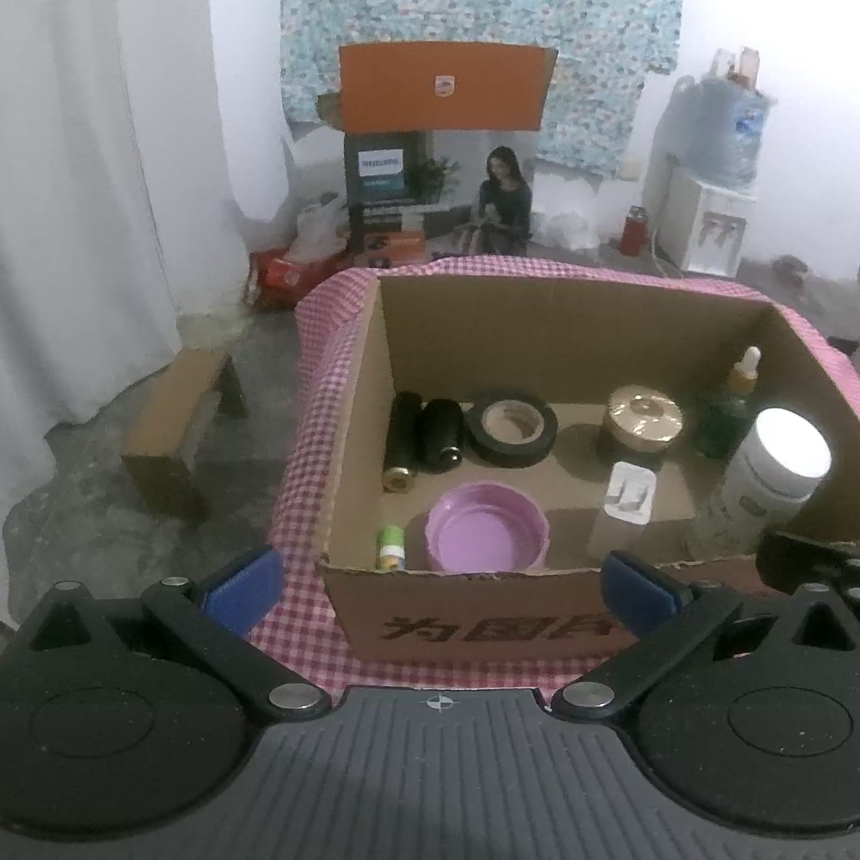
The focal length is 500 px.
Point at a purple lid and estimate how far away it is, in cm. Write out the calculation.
Pixel: (487, 536)
Endpoints: (424, 529), (548, 525)
Size in pixels = sqrt((548 - 424)^2 + (529 - 525)^2) = 124 px
Physical size: about 7.1 cm
Distance = focal length * physical size / size in pixels = 500 * 7.1 / 124 = 28.6 cm
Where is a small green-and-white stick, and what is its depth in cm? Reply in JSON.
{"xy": [389, 546], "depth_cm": 27.8}
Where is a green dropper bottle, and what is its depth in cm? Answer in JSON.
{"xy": [732, 411], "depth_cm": 30.6}
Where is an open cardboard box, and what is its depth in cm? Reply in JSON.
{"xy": [481, 622], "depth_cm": 20.0}
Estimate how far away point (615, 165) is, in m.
1.467
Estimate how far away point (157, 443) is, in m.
0.717
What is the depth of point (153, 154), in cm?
94.1
